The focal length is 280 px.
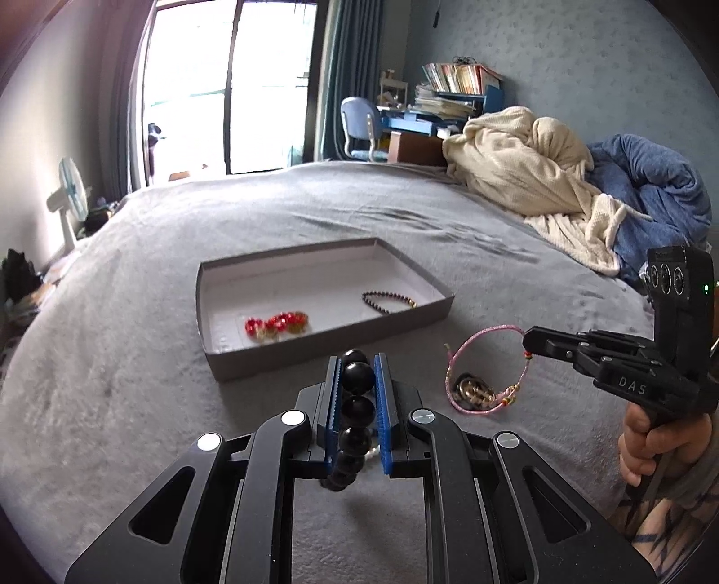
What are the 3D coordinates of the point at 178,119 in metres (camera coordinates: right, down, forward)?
(-1.805, -1.768, 1.877)

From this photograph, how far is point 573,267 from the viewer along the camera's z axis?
0.603 metres

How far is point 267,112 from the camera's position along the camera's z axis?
6.897 feet

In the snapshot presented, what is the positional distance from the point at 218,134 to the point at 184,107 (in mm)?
519

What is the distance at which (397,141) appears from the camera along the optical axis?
1182mm

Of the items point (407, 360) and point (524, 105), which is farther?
point (524, 105)

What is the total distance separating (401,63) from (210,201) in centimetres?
249.6

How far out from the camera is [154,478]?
12.9cm

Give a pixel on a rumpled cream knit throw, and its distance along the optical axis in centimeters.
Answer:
[530, 170], 81.2 centimeters

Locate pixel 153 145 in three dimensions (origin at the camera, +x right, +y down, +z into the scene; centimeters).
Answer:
(-200.5, -147.2, 181.3)

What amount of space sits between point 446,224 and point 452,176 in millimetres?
713

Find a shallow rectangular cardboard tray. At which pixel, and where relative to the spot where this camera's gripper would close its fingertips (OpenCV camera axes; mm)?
(324,347), offset (-34, 14, 133)

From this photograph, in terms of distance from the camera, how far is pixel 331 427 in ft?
0.247

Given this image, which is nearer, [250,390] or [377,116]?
[250,390]

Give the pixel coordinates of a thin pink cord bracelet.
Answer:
(484, 355)

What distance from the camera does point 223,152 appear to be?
7.011ft

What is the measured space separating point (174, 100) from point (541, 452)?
3.261 meters

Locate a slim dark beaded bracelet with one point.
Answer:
(388, 300)

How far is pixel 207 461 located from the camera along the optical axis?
0.056 m

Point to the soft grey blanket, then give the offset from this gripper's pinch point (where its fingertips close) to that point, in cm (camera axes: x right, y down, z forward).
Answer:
(134, 358), offset (-24.3, 3.2, 9.0)

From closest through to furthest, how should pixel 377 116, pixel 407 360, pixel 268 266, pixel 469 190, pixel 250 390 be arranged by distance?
pixel 250 390 → pixel 407 360 → pixel 268 266 → pixel 469 190 → pixel 377 116

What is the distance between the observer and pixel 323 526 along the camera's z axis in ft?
0.428
